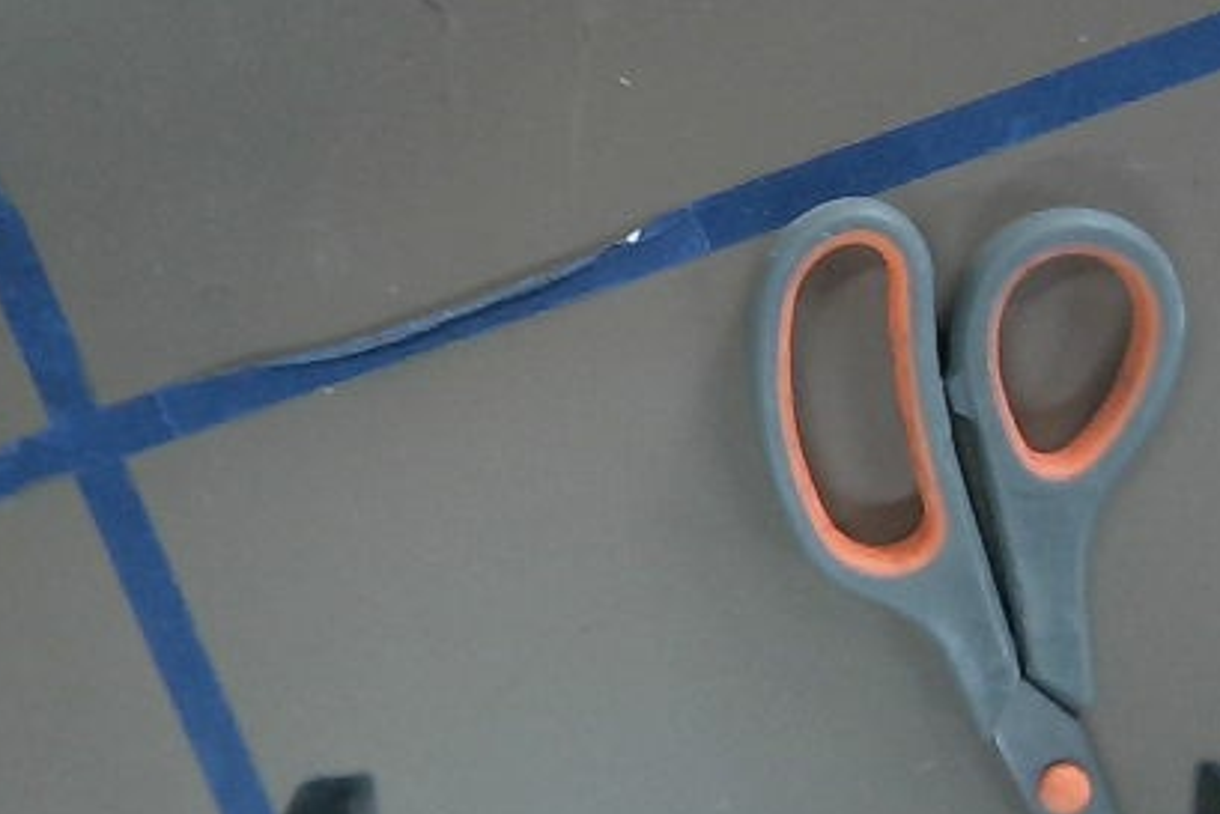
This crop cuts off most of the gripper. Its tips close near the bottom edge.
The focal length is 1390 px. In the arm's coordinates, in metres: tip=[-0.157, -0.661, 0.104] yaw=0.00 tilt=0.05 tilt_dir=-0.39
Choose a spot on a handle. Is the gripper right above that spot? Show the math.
Handle: at (929, 573)
Where the gripper would land: (715, 549)
Gap right in the image ~ 0.040 m
Gap up in the image ~ -0.005 m
Image right, in the arm's axes = (cos(yaw), sin(yaw)) = (cos(0.00), sin(0.00)) = (1.000, 0.000)
Image up, in the arm's axes = (-sin(yaw), cos(yaw)) = (0.000, 1.000)
Move = gap right * image right + gap up * image up = 0.040 * (1.000, 0.000) + (-0.005) * (0.000, 1.000) = (0.040, -0.005) m
Target = tip + move = (-0.157, -0.661) + (0.040, -0.005) = (-0.117, -0.666) m
Distance to move = sqrt(0.040**2 + (-0.005)**2) = 0.040 m
Lined up (within 0.02 m)? 0.040 >= 0.02, so no
